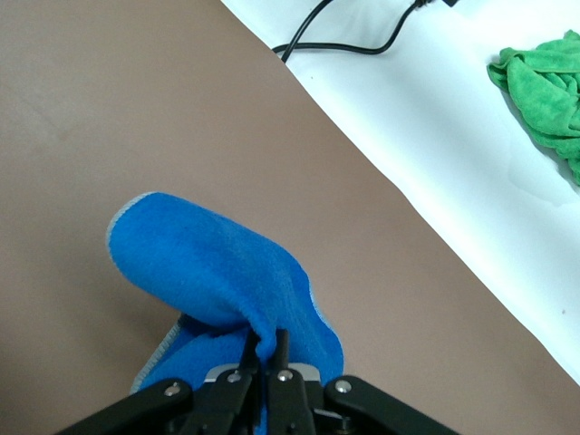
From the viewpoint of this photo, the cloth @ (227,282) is 16.4 cm away.
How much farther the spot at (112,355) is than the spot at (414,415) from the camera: 16.7 cm.
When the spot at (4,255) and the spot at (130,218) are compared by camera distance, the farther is the spot at (4,255).
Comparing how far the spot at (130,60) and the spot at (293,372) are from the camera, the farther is the spot at (130,60).
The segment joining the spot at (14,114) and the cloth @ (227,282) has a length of 27.5 cm.
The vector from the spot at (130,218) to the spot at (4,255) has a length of 17.3 cm.
